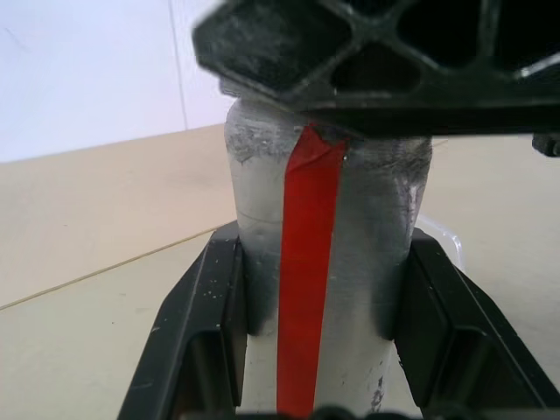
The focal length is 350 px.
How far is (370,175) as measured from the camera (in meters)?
0.061

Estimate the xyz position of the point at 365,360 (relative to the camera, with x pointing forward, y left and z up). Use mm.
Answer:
(81, -19, -36)

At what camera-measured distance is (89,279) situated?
0.251m

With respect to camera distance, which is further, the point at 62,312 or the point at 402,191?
the point at 62,312

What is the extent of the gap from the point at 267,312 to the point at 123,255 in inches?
9.42

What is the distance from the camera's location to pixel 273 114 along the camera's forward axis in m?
0.062

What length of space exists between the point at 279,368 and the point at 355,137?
0.054 m

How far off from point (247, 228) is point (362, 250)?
0.079 feet

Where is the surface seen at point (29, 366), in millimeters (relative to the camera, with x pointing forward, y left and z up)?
(179, 135, -83)

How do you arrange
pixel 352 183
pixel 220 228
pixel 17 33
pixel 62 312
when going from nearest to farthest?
pixel 352 183 → pixel 220 228 → pixel 62 312 → pixel 17 33

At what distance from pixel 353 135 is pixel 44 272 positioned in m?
0.284

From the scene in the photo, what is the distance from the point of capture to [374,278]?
0.231ft

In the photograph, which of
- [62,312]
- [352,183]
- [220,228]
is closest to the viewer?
[352,183]

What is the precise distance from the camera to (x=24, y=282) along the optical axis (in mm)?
247

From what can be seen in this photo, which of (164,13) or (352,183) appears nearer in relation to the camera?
(352,183)

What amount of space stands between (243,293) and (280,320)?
0.034ft

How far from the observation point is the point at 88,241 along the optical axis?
0.982 feet

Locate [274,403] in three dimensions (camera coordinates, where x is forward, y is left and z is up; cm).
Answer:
(8.9, 0.2, -5.1)

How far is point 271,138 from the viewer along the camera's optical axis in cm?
6.2

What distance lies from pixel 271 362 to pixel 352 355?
20mm

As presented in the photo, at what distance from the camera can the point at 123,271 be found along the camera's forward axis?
0.261m

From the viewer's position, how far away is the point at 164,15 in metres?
0.621

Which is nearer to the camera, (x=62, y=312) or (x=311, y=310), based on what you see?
(x=311, y=310)
